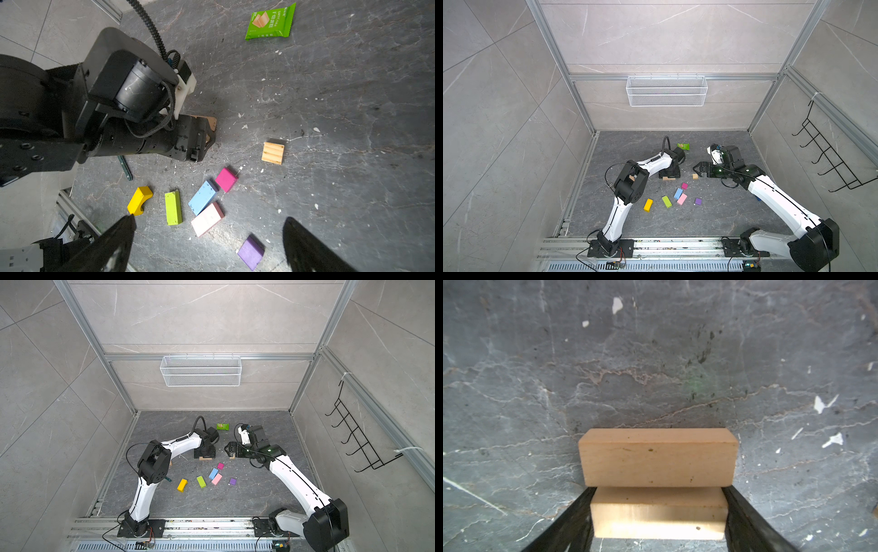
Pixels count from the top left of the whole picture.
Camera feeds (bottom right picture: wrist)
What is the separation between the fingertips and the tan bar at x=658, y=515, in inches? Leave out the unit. 0.7
